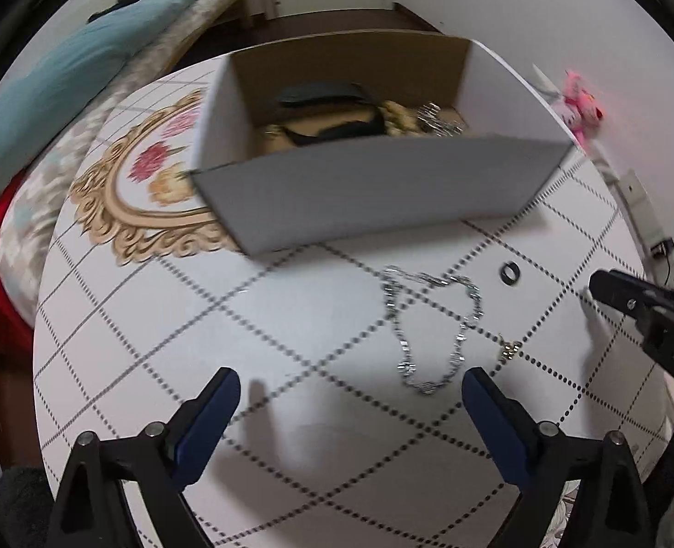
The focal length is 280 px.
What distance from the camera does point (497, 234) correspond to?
0.154m

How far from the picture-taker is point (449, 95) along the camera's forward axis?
18.7 cm

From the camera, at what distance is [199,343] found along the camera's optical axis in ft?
0.450

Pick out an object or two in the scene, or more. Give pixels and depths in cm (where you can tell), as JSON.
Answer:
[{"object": "white cardboard box", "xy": [371, 197], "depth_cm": 12.4}, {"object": "floral medallion", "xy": [132, 192], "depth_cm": 18.5}, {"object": "silver chain", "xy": [431, 325]}]

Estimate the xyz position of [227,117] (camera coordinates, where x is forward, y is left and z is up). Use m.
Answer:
(0.132, 0.061, 0.088)

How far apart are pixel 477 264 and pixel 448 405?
79mm

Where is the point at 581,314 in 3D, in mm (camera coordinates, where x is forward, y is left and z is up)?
(131, -158, -24)

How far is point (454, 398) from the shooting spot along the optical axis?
0.397 feet

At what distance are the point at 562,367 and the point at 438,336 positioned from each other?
86mm

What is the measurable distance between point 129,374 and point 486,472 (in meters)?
0.211

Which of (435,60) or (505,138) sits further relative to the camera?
(435,60)

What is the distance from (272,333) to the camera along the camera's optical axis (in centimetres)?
13.8

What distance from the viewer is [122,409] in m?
0.122

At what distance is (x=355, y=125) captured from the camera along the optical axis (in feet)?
0.547

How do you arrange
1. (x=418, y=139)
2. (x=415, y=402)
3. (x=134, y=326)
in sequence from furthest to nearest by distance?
(x=134, y=326) > (x=415, y=402) > (x=418, y=139)

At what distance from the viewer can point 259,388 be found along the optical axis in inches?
5.03

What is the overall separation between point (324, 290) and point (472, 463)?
4.74 inches

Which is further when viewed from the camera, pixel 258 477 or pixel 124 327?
pixel 124 327
